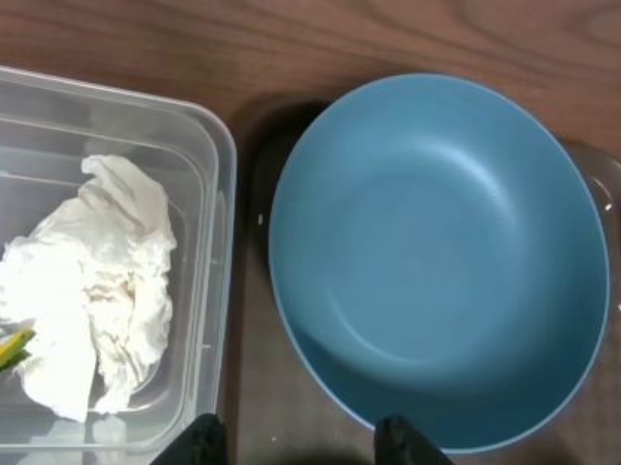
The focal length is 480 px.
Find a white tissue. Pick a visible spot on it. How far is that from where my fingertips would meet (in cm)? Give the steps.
Where the fingertips would meet: pixel (293, 439), depth: about 9.5 cm
White tissue: pixel (77, 281), depth: about 20.0 cm
Forward = object depth - fingertip depth = 20.0 - 9.5 = 10.5 cm
Right of the fingertips: about -9.0 cm
Down from the fingertips: about -2.8 cm
Total distance = sqrt(forward^2 + right^2 + down^2) = sqrt(10.5^2 + (-9.0)^2 + (-2.8)^2) = 14.1 cm
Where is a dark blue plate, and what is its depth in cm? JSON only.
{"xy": [437, 253], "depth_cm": 30.4}
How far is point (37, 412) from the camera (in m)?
0.228
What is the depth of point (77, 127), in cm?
18.7
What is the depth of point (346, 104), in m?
0.253
